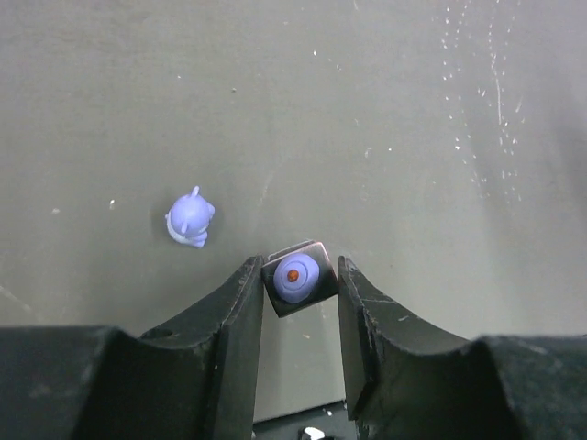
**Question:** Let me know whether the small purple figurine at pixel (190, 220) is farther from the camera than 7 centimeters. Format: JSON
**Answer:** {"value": true}

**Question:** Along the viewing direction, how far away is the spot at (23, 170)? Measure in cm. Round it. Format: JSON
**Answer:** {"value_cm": 15}

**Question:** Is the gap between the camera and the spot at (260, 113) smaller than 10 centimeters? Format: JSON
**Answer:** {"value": false}

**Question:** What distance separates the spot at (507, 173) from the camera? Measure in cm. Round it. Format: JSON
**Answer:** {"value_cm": 25}

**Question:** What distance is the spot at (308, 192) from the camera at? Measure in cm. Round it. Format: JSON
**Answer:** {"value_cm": 19}

